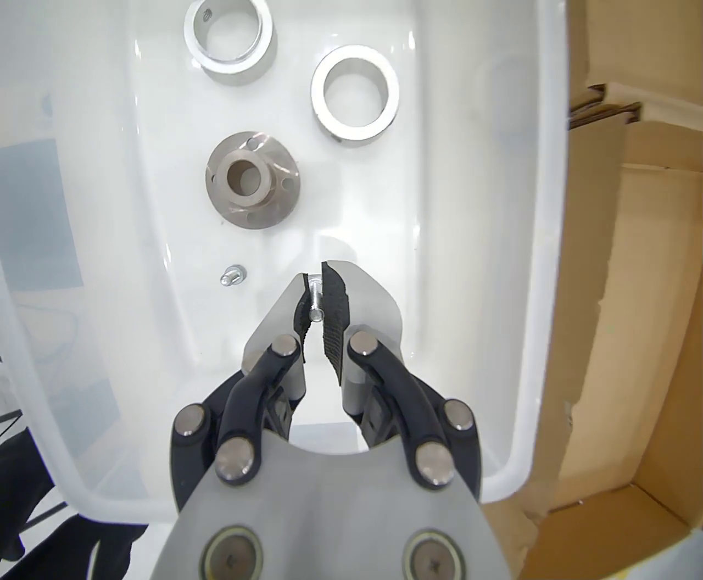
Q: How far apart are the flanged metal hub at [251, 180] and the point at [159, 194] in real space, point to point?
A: 7 centimeters
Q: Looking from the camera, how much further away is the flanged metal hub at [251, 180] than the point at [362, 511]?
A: 10 centimeters
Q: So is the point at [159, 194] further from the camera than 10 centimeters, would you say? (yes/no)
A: yes
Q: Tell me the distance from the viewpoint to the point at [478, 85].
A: 15 centimeters
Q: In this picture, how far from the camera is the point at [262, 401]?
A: 7 centimeters
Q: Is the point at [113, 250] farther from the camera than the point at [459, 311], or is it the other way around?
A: the point at [459, 311]
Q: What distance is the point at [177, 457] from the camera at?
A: 6 centimeters
